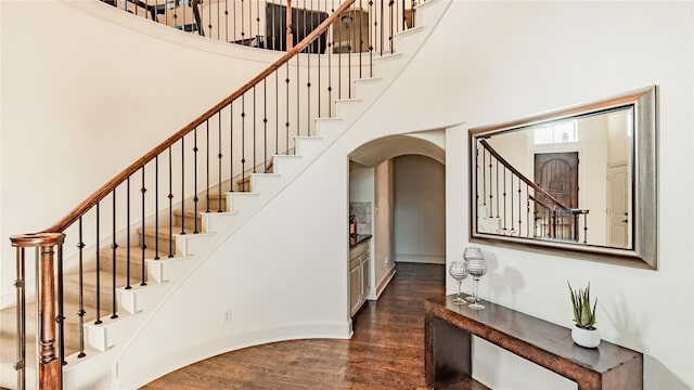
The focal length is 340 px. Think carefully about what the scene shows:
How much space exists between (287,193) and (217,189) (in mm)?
1298

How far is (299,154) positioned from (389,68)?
117cm

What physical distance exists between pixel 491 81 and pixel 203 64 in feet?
10.5

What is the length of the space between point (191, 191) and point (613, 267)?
12.7 feet

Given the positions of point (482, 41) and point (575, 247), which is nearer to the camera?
point (575, 247)

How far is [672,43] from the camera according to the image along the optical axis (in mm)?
1497

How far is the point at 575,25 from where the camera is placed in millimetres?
1870

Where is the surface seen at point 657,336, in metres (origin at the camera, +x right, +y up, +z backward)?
(1.42, -0.65, -1.56)

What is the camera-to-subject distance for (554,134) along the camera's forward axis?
6.66 feet

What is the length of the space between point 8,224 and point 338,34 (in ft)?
13.5

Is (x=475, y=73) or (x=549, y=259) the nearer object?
(x=549, y=259)

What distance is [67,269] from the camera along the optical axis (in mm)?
3084

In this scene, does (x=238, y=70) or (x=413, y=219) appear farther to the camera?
(x=413, y=219)

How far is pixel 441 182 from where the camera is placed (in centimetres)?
702

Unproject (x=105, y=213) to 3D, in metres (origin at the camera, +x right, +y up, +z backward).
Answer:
(-2.34, -0.18, -3.31)

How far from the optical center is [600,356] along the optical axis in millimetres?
1585

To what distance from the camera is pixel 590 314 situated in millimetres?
1660

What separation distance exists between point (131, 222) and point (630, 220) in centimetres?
401

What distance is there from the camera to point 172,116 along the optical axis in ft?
12.5

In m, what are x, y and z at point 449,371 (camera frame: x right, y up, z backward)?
(0.75, -1.30, -2.51)

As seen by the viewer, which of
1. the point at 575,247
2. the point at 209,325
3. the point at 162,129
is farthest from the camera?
the point at 162,129

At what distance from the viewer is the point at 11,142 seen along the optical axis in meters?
2.75

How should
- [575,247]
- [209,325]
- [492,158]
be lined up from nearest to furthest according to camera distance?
[575,247]
[492,158]
[209,325]
